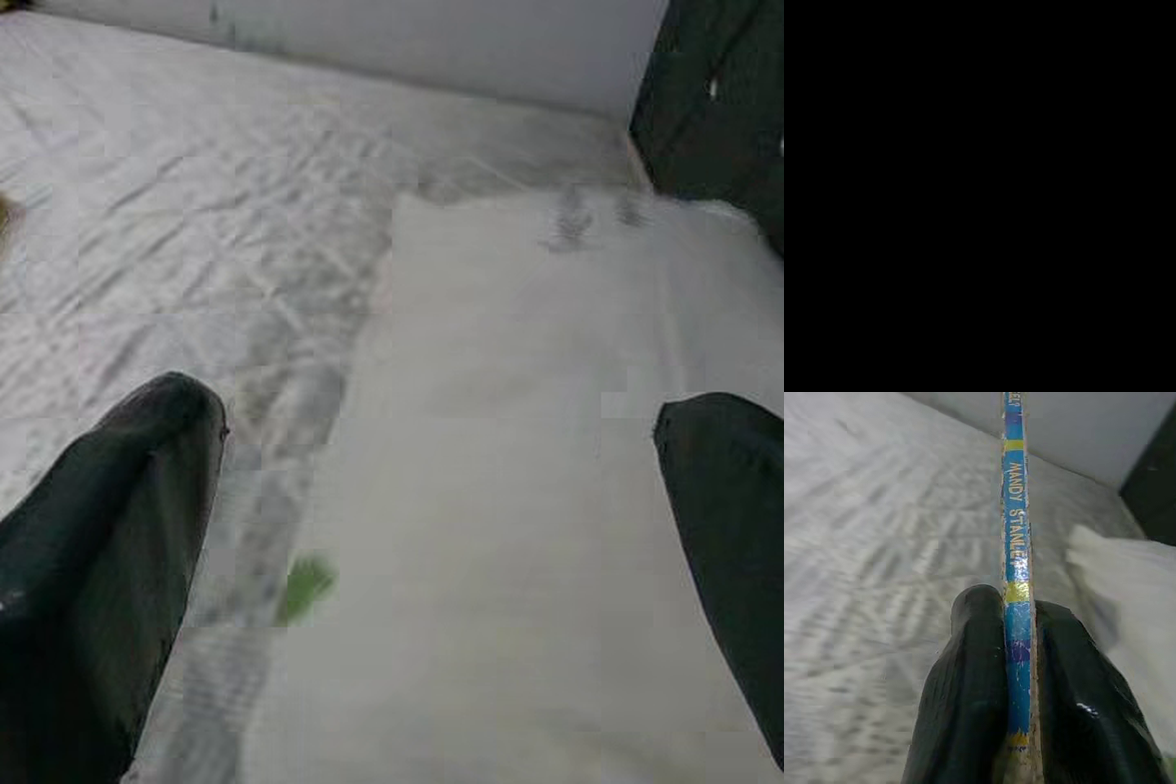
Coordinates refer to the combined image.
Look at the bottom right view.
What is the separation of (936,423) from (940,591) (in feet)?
2.783

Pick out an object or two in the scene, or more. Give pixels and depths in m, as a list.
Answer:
- thin picture book (1014, 515): 0.098 m

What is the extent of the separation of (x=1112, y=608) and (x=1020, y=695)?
0.436 meters

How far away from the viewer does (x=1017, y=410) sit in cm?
11.9

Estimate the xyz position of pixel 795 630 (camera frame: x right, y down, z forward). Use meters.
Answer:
(-0.185, 0.043, 0.340)

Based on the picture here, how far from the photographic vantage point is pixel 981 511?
0.716 meters

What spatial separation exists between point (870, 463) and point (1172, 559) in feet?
1.958

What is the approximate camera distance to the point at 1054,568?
25.64 inches

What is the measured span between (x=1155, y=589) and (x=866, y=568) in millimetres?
399

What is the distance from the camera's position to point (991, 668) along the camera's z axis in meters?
0.061

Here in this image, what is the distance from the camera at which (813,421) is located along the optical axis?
0.746 meters

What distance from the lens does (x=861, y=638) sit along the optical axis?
1.186 feet

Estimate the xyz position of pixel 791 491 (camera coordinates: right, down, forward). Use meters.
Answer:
(-0.288, -0.147, 0.515)

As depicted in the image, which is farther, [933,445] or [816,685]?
[933,445]

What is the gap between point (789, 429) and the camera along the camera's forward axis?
67.6cm

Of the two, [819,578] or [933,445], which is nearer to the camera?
[819,578]

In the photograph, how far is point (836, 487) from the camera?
57.0 centimetres

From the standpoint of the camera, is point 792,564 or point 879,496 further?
point 879,496
